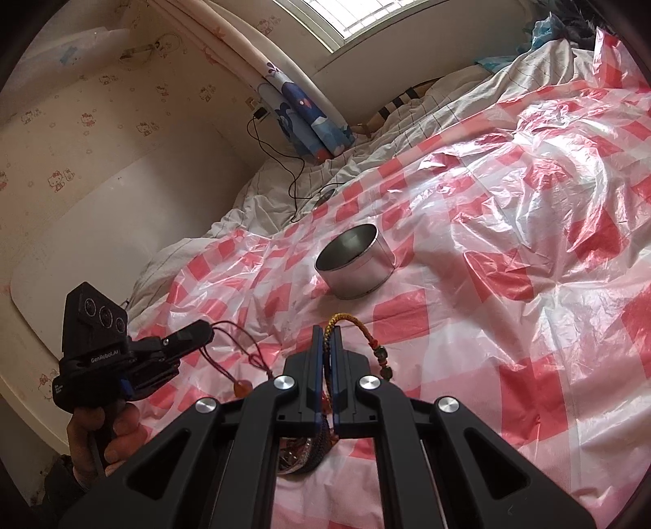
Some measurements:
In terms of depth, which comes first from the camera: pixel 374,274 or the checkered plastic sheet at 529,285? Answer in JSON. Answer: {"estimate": "checkered plastic sheet at 529,285"}
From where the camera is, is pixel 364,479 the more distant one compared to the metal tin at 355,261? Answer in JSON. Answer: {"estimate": false}
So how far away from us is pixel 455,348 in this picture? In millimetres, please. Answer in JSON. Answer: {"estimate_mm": 162}
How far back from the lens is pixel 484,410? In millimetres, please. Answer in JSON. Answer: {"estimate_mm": 111}
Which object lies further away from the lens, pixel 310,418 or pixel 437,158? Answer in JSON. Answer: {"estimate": "pixel 437,158"}
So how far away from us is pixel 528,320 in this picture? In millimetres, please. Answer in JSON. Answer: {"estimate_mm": 134}
